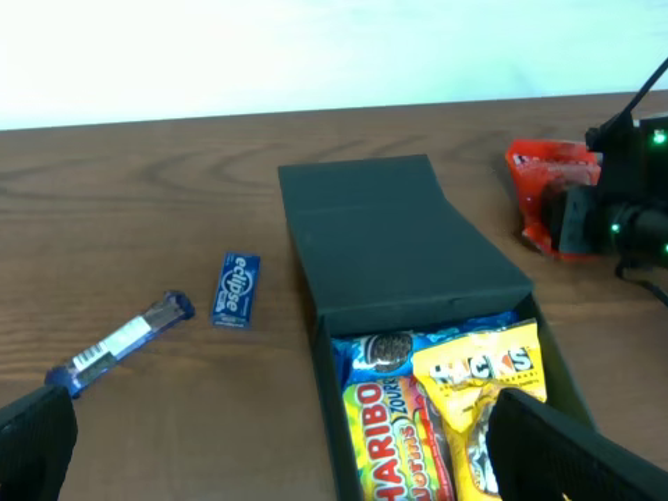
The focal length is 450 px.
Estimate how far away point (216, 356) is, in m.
0.444
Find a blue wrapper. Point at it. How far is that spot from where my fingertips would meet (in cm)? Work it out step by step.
Where the fingertips would meet: pixel (273, 411), depth ≈ 9.5 cm
Blue wrapper: pixel (238, 277), depth ≈ 46.6 cm
Ahead = object depth - fingertip depth = 46.6 - 9.5 = 37.1 cm
Right of the fingertips ≈ -4.0 cm
Down from the fingertips ≈ -0.7 cm
Straight-line distance = √(ahead² + right² + down²) = √(37.1² + (-4.0)² + (-0.7)²) = 37.3 cm
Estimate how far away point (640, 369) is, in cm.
45.2
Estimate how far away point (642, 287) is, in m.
0.503
